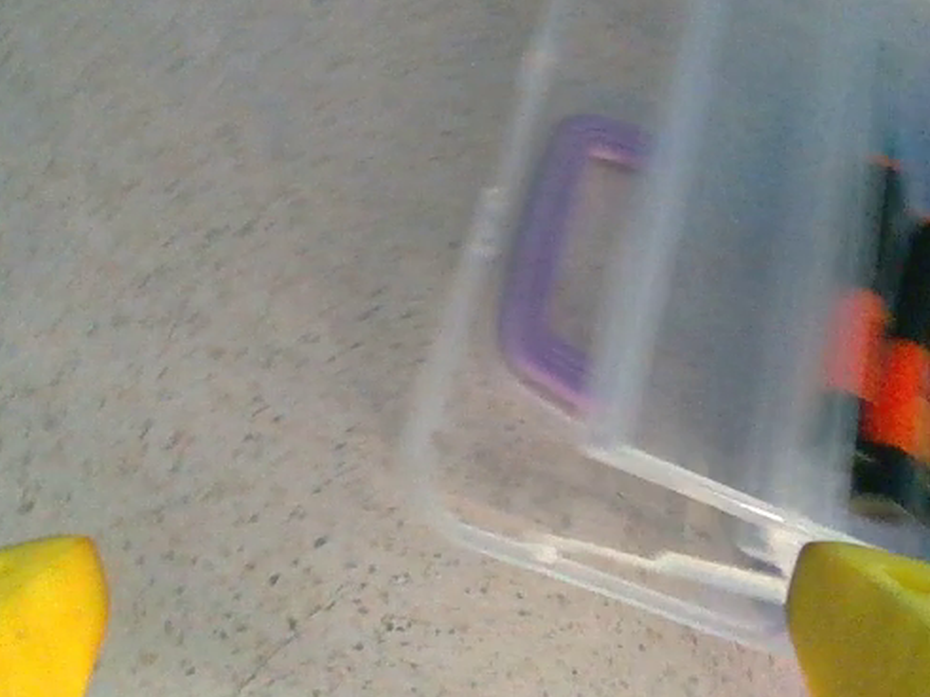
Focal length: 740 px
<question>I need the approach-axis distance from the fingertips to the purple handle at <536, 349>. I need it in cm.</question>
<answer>18.9 cm</answer>
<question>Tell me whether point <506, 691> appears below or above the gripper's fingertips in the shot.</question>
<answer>below</answer>
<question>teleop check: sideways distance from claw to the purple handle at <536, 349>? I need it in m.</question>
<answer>right: 0.036 m</answer>
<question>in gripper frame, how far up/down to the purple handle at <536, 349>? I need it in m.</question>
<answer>down: 0.076 m</answer>
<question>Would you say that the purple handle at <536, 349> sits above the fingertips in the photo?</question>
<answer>yes</answer>
